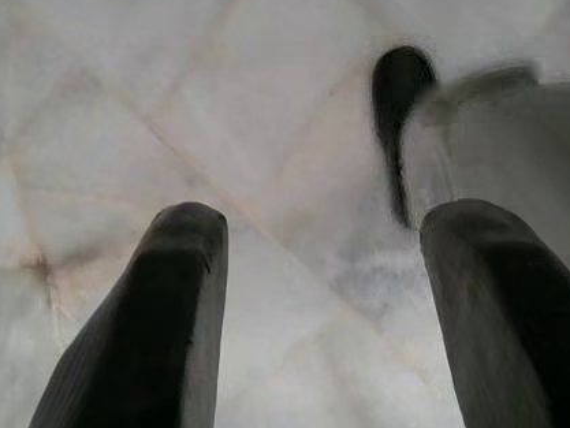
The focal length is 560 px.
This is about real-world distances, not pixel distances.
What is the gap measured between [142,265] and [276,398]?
2.061 feet

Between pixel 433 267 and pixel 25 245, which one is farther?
pixel 25 245

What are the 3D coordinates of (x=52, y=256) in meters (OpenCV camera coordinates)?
(-0.274, 0.050, 0.663)

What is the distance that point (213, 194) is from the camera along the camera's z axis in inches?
24.82

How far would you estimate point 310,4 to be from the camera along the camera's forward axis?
586 millimetres

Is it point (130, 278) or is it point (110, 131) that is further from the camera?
point (110, 131)

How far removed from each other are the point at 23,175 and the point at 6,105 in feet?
0.270

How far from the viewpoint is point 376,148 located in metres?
0.606

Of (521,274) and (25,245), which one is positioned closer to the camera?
(521,274)

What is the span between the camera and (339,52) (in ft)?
1.943

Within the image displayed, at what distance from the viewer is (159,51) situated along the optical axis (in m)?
0.608

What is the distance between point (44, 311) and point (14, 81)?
0.893 feet

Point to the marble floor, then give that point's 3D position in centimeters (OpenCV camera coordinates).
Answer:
(51,107), at (-26.6, -12.2, 63.1)

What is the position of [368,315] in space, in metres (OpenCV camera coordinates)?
(0.095, 0.114, 0.637)

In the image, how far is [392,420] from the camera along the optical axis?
658 millimetres

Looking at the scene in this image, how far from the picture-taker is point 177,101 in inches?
24.25

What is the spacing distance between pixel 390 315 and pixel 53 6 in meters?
0.511

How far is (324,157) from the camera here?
24.10 inches
